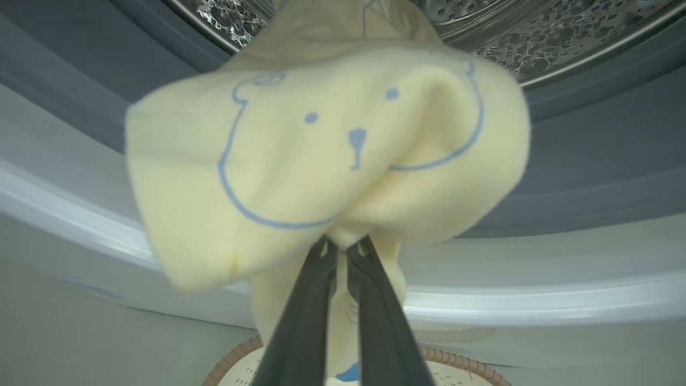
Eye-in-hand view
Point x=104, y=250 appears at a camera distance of 14 centimeters.
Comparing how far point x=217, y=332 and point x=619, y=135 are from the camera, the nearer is point x=619, y=135.
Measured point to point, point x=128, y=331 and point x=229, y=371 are 23 centimeters apart.
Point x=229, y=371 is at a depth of 22 centimeters.
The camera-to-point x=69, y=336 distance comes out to 33 centimeters.
